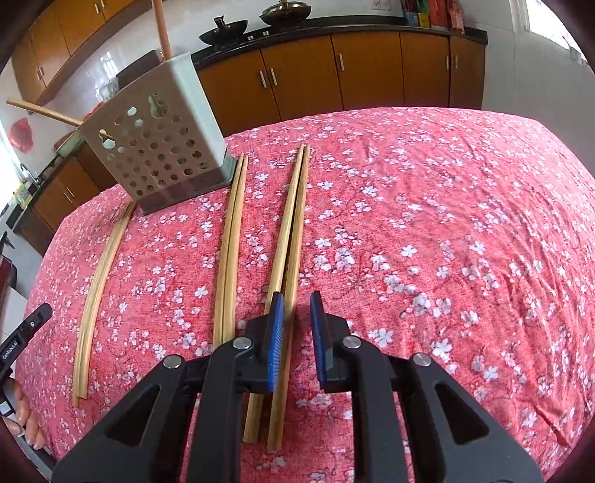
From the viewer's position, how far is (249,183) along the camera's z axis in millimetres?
224

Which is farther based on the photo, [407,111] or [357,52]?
[357,52]

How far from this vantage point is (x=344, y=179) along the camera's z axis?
0.20m

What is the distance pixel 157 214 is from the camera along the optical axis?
235mm

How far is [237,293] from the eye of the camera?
14.8 cm

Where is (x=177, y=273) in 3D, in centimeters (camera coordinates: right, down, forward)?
(-9.9, 2.6, 17.0)

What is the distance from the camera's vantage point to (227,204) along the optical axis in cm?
21.1

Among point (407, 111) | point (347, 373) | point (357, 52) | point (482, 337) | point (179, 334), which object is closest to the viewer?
point (347, 373)

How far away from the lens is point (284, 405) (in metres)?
0.10

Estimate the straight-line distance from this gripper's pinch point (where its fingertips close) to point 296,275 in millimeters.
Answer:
22

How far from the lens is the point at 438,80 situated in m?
1.00

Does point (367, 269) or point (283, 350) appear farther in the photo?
point (367, 269)

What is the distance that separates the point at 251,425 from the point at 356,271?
112mm

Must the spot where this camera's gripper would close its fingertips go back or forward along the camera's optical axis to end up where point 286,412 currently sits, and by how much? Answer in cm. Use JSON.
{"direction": "back", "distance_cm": 3.3}

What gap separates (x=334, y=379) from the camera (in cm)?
6.5

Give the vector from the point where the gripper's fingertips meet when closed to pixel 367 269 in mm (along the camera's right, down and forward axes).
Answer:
(43, -19, 10)

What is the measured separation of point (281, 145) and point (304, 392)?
250 mm

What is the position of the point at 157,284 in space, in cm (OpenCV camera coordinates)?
(-12.0, 3.6, 16.8)

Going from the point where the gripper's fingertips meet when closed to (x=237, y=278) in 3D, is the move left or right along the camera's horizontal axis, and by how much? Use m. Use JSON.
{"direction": "left", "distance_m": 0.043}

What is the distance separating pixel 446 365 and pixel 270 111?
138.1 centimetres

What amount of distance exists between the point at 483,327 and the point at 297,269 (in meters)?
0.13

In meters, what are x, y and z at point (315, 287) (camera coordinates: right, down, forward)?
(0.011, 0.028, 0.140)

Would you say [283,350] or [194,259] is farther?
[194,259]

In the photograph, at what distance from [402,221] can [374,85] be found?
1.35 m

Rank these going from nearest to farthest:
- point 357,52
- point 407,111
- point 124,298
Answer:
point 124,298, point 407,111, point 357,52

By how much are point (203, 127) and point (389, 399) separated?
8.92 inches

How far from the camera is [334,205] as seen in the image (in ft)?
0.59
